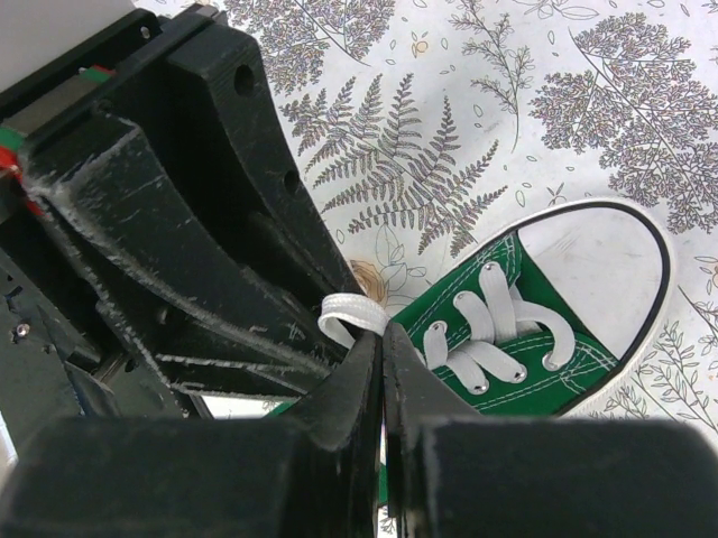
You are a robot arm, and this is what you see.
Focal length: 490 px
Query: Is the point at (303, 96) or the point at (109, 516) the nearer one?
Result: The point at (109, 516)
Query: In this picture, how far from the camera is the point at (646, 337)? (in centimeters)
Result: Around 20 centimetres
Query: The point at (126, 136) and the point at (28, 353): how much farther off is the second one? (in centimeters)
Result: Around 25 centimetres
